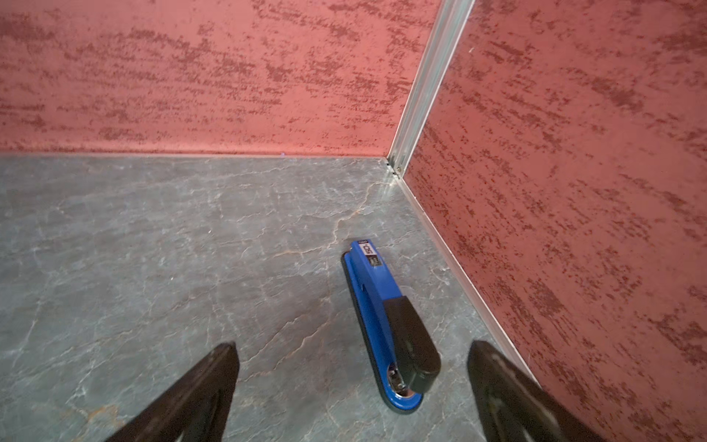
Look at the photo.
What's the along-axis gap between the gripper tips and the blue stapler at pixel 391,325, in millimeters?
86 mm.
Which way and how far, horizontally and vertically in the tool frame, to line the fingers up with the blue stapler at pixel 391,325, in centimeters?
3.3 cm to the right / 8.0 cm down.
